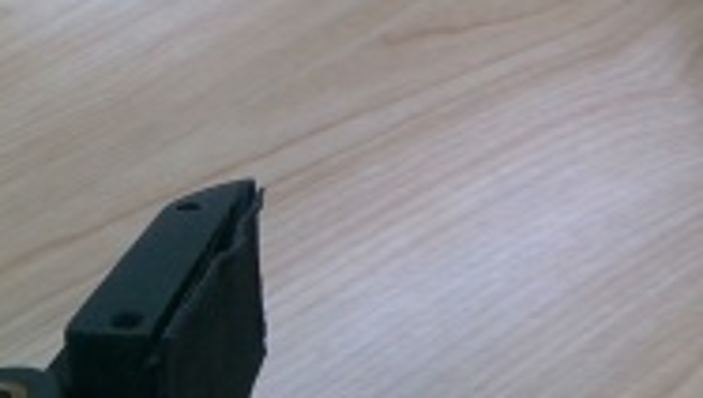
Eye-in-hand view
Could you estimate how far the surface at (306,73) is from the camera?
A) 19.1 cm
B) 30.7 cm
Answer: A
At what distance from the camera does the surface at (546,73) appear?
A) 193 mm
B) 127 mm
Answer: A
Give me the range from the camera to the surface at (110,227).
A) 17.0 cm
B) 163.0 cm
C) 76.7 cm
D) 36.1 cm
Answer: A
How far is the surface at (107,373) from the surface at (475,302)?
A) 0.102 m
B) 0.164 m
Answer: A
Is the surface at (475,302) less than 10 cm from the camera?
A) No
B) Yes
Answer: A
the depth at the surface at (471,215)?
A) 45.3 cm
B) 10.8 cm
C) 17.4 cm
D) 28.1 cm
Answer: C
